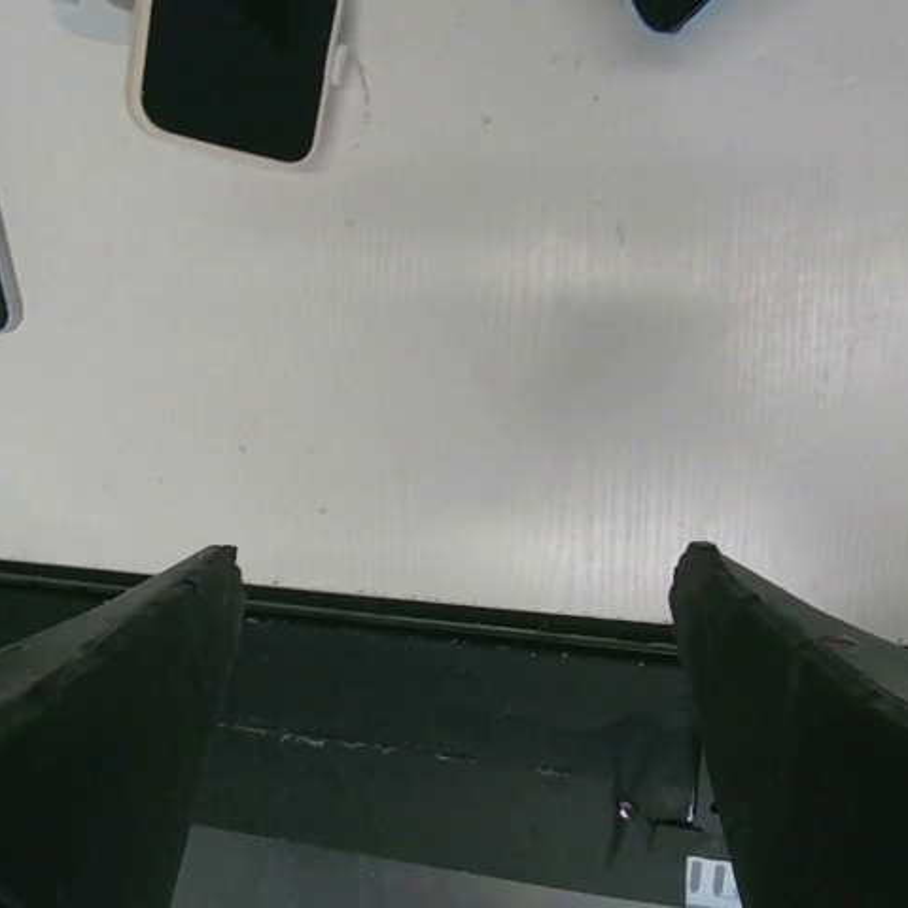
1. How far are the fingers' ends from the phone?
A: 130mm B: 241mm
B
